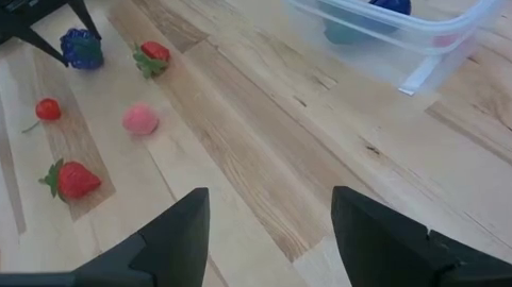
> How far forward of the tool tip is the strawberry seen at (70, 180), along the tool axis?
The strawberry seen at (70, 180) is 17.8cm ahead.
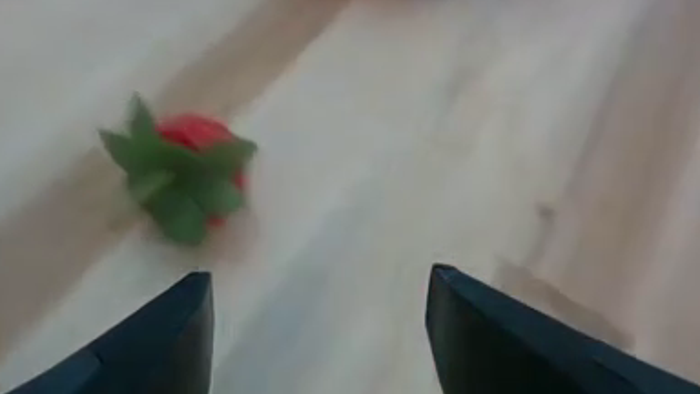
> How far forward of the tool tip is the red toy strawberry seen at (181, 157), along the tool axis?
The red toy strawberry seen at (181, 157) is 4.7cm ahead.
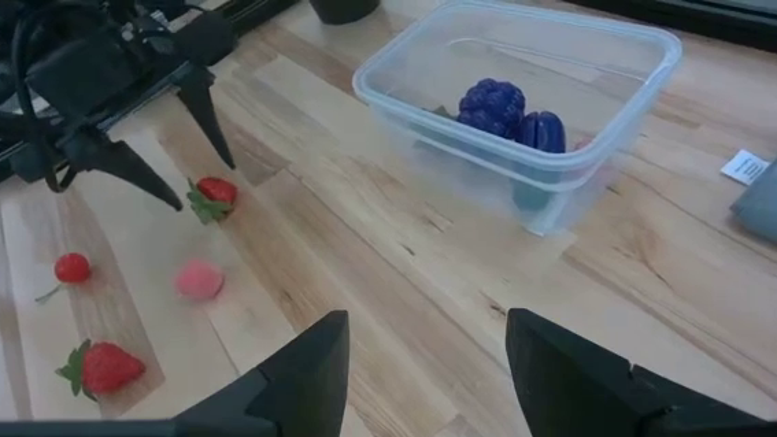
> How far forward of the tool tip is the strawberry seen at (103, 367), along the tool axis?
The strawberry seen at (103, 367) is 14.7cm ahead.
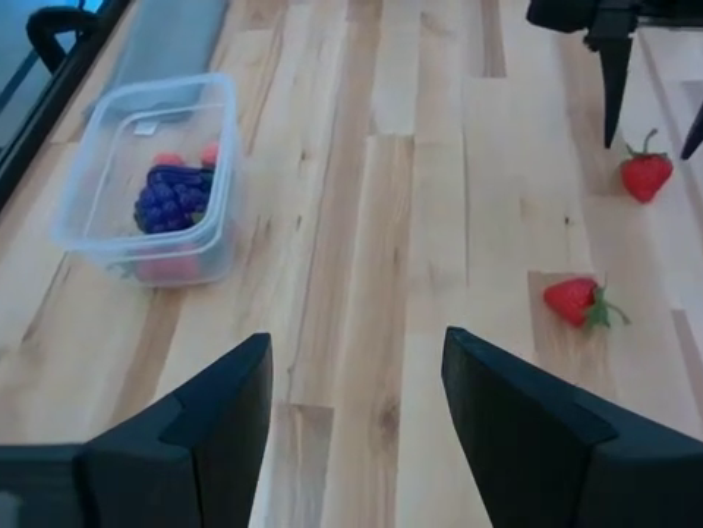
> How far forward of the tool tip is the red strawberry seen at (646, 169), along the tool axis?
The red strawberry seen at (646, 169) is 26.4cm ahead.
